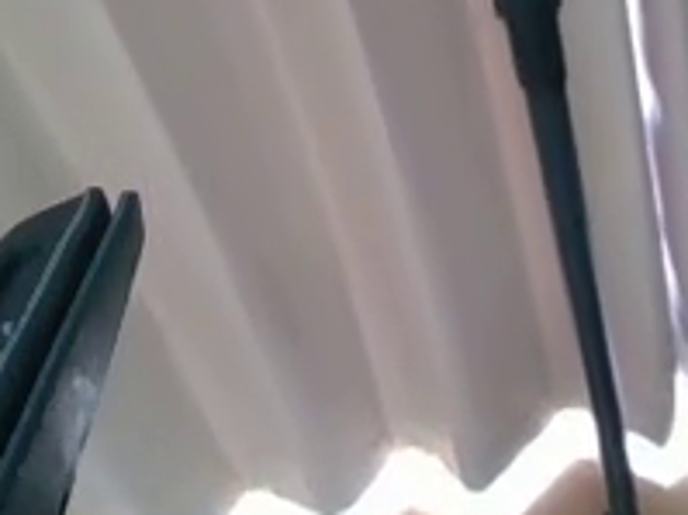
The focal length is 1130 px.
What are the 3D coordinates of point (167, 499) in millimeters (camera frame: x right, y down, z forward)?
(-185, 260, 1224)

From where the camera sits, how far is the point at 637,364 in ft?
3.68

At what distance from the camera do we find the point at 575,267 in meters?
0.79

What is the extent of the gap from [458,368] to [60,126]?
1.466 feet

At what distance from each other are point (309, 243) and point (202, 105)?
6.49 inches

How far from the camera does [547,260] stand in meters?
1.02

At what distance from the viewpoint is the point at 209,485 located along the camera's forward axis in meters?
1.21

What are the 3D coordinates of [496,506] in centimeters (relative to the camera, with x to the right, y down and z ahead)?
(16.9, 27.2, 120.8)

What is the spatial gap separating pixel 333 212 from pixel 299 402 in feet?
0.82

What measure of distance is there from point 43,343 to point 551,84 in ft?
1.81

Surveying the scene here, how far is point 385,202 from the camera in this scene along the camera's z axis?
3.148 ft

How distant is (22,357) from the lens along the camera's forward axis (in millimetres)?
158

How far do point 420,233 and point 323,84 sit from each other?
0.575 ft

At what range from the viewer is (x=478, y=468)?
1217mm

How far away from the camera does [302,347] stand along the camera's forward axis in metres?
1.08

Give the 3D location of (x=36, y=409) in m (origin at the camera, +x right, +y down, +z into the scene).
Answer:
(-0.040, 0.020, 0.154)

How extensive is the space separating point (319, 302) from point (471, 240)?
15.3 cm

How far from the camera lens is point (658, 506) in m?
1.15
